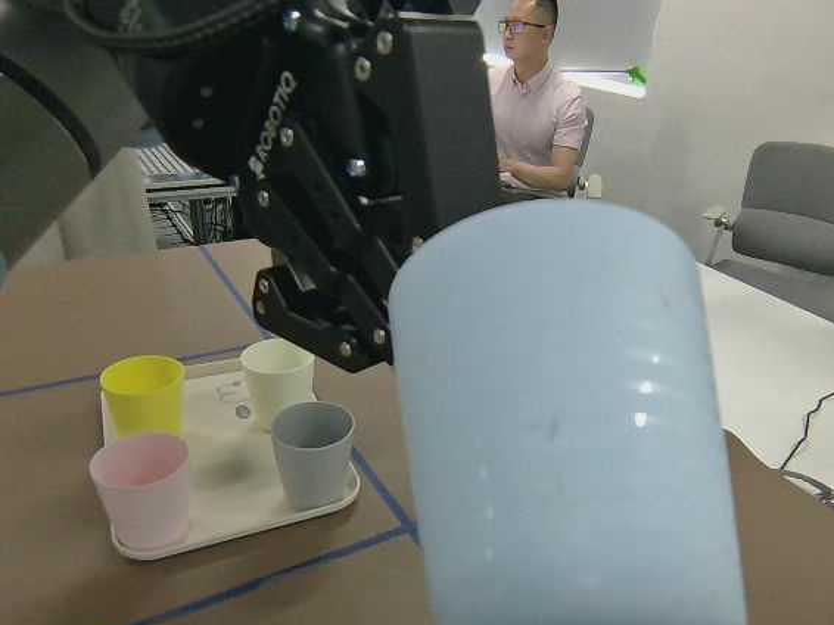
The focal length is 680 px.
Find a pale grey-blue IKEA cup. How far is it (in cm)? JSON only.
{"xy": [570, 472], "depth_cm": 12.1}
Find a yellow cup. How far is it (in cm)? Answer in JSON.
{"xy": [142, 386], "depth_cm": 70.0}
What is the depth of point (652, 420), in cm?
12.6
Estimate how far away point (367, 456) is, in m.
0.729
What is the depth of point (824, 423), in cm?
105.1
